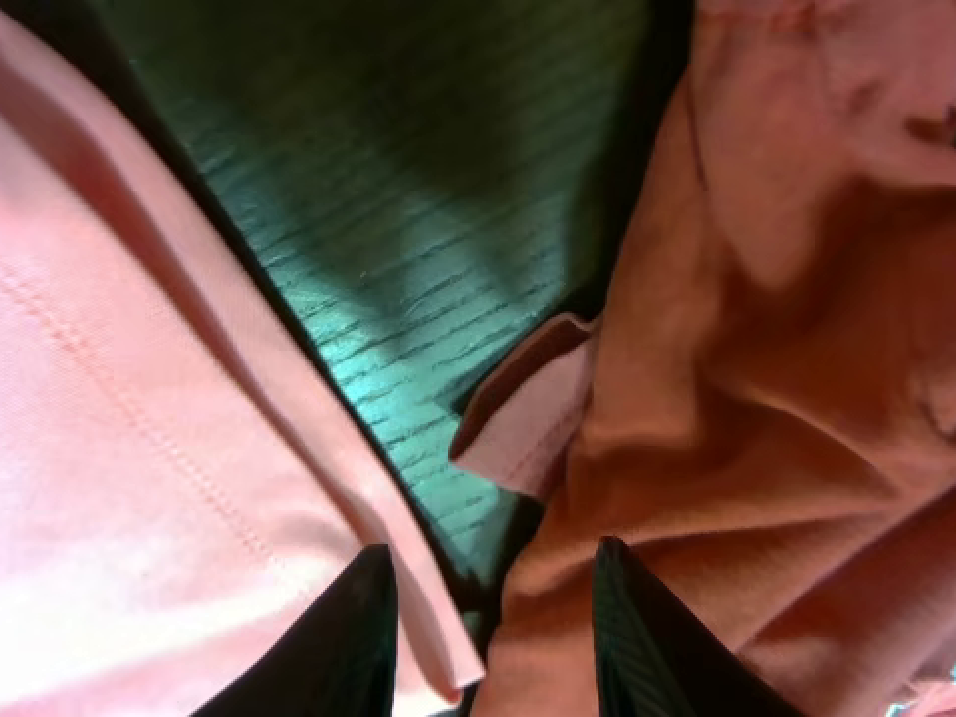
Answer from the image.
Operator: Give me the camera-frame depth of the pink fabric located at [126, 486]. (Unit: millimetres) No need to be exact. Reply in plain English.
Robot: It's about 115 millimetres away.
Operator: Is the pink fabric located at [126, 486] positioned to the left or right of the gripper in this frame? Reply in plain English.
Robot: I'm going with left.
